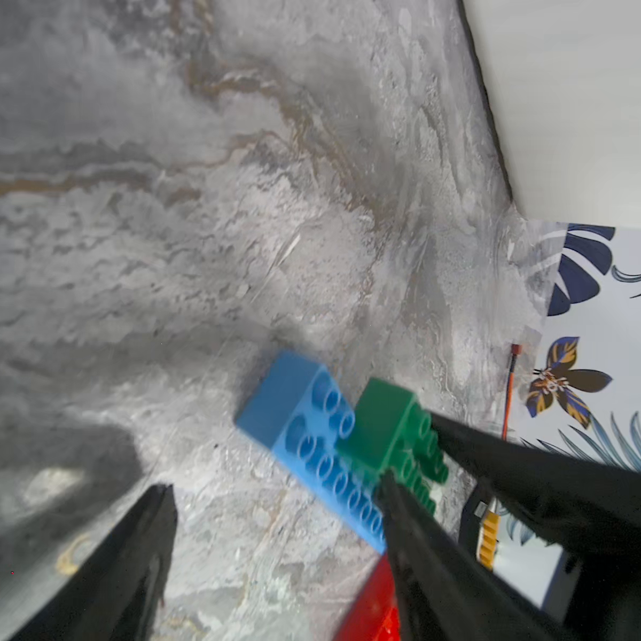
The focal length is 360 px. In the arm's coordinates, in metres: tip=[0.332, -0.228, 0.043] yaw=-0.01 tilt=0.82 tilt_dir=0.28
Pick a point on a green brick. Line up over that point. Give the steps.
Green brick: pixel (392, 442)
Going straight down, the gripper lands at: (208, 450)
Error right in the picture ≈ 0.053 m
Error up in the picture ≈ -0.006 m (measured in the arm's xy plane; from this camera angle, the point appears above the landing spot)
Picture right, in the arm's axes = (cos(yaw), sin(yaw)) = (cos(-0.01), sin(-0.01)) = (1.000, -0.010)
Picture up, in the arm's axes = (-sin(yaw), cos(yaw)) = (0.010, 1.000)
Move = error right × picture right + error up × picture up = 0.053 × (1.000, -0.010) + (-0.006) × (0.010, 1.000) = (0.053, -0.007) m
Goal = tip + move = (0.332, -0.228) + (0.053, -0.007) = (0.385, -0.235) m
Distance to move = √(0.053² + (-0.007)²) = 0.053 m
Lined up already (within 0.02 m)? 0.053 ≥ 0.02, so no
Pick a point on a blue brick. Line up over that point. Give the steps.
Blue brick: pixel (299, 415)
Going straight down, the gripper lands at: (208, 450)
Error right in the picture ≈ 0.025 m
Error up in the picture ≈ 0.008 m
Picture right, in the arm's axes = (cos(yaw), sin(yaw)) = (cos(-0.01), sin(-0.01)) = (1.000, -0.010)
Picture up, in the arm's axes = (-sin(yaw), cos(yaw)) = (0.010, 1.000)
Move = error right × picture right + error up × picture up = 0.025 × (1.000, -0.010) + 0.008 × (0.010, 1.000) = (0.025, 0.008) m
Goal = tip + move = (0.332, -0.228) + (0.025, 0.008) = (0.357, -0.220) m
Distance to move = √(0.025² + 0.008²) = 0.026 m
Lined up already (within 0.02 m)? 0.026 ≥ 0.02, so no
